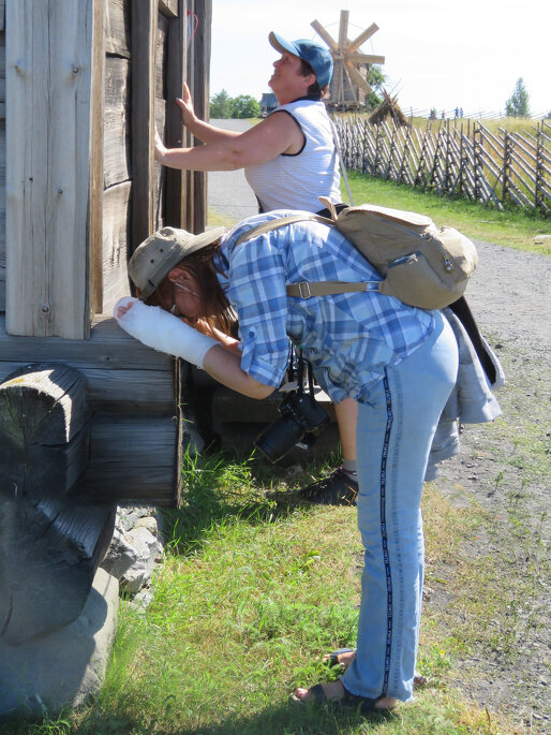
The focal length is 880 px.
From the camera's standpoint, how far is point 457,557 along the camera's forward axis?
12.8 ft

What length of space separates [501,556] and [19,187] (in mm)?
2601

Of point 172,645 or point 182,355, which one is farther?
point 172,645

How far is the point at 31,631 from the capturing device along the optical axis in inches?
99.4

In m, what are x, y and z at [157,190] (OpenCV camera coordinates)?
(-0.56, -0.84, 4.16)

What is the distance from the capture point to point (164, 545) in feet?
12.4

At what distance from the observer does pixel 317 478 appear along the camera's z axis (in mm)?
4625

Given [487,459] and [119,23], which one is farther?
[487,459]

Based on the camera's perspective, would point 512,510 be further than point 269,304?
Yes

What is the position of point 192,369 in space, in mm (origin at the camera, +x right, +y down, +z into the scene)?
(-477, 12, 5046)

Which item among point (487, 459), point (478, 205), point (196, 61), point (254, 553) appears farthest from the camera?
point (478, 205)

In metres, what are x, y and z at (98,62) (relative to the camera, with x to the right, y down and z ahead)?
(-0.50, -0.86, 2.47)

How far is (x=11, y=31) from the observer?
240 cm

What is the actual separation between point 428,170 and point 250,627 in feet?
65.8

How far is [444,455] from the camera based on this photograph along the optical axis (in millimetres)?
2771

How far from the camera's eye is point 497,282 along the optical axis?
10.6 metres

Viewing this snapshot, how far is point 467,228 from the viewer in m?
15.7

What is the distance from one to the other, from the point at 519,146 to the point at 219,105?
64.1 meters

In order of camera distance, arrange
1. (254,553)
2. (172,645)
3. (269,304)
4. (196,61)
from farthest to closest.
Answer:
(196,61)
(254,553)
(172,645)
(269,304)

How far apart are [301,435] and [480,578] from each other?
3.88 feet

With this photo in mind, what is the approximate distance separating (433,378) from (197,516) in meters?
1.88

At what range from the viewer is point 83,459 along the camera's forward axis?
103 inches

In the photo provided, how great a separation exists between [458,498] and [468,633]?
131 cm
